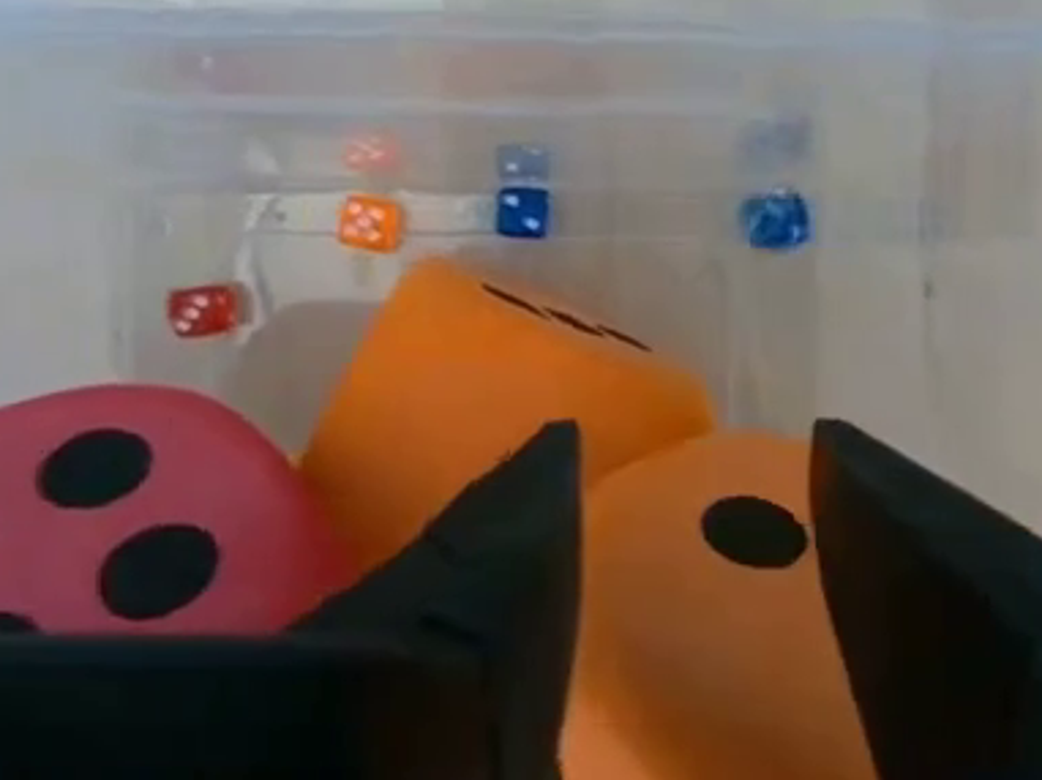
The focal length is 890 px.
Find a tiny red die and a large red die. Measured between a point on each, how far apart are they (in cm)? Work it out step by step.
Tiny red die: at (205, 309), depth ≈ 25.3 cm
Large red die: at (102, 514), depth ≈ 13.6 cm
Gap across the image ≈ 4.8 cm
Depth gap = 25.3 - 13.6 = 11.7 cm
Total distance = √(gap across the image² + depth gap²) = √(4.8² + 11.7²) = 12.6 cm
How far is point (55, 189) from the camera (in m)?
0.248
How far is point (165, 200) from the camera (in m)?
0.251
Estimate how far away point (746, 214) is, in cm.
26.5
